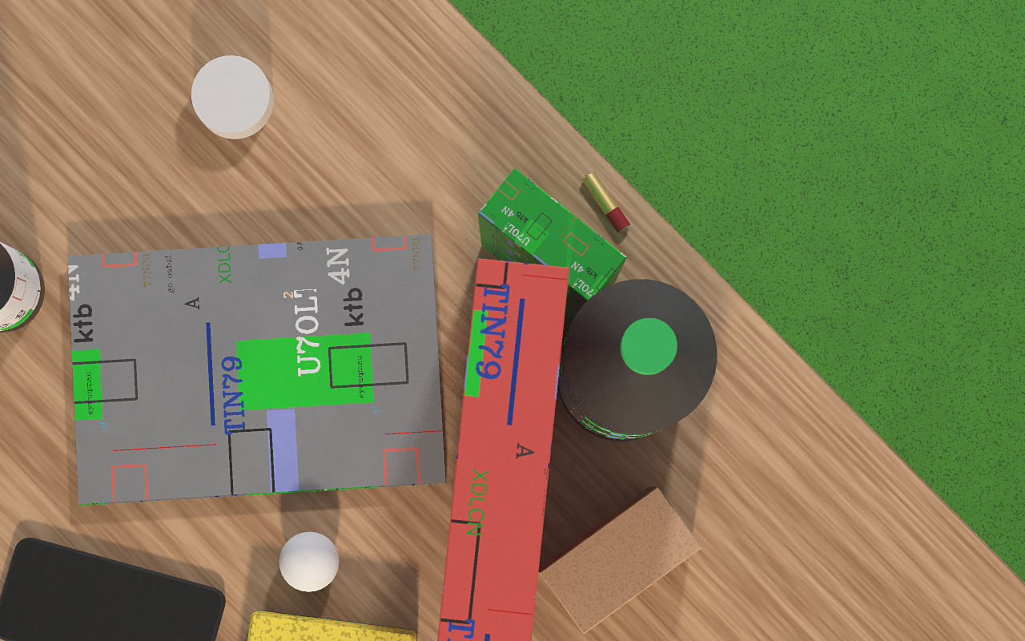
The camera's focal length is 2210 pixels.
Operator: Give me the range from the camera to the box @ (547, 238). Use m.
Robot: 1.34 m
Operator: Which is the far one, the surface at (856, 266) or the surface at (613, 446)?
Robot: the surface at (856, 266)
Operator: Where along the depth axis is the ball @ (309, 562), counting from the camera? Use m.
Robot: 1.46 m
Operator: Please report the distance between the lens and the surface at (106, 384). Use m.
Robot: 1.49 m
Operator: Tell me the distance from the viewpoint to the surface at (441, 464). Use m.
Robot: 1.49 m
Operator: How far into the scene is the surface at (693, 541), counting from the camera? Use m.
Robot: 1.41 m
